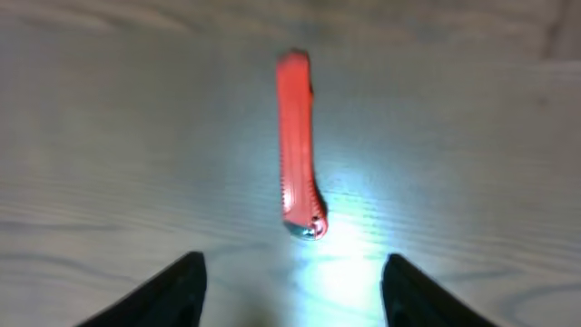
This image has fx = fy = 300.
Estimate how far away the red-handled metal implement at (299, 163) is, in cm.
24.0
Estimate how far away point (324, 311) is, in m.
0.298
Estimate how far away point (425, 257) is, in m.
0.261
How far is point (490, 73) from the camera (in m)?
0.203
